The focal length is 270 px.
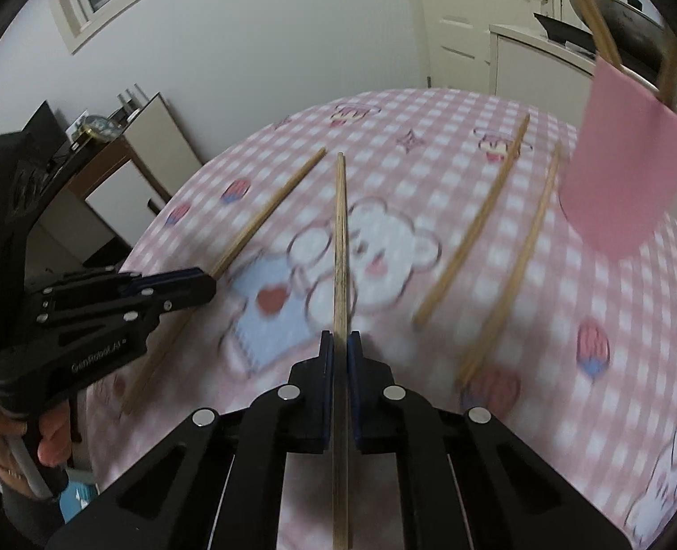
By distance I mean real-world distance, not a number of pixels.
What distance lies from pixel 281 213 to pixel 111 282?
125 millimetres

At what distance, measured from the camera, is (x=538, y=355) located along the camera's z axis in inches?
4.00

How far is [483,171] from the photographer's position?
16.9 centimetres

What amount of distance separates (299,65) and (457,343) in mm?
1482

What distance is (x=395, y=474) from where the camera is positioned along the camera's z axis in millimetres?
92

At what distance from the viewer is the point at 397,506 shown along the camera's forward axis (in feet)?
0.274

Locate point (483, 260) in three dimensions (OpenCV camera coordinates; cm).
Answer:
(7.8, -0.7, 13.5)

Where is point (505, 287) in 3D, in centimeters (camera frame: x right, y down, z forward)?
(8.6, 0.7, 12.4)

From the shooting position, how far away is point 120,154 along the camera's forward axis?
23.94 inches

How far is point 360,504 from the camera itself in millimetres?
87

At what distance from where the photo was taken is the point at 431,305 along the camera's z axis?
12.9cm

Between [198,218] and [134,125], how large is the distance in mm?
868

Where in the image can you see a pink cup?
(624, 172)

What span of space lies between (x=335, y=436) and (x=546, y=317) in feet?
0.385

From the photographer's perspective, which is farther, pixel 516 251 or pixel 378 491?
pixel 516 251

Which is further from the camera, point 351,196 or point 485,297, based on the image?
point 351,196

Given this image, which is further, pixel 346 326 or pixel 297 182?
pixel 297 182

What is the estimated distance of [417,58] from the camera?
1.171 m
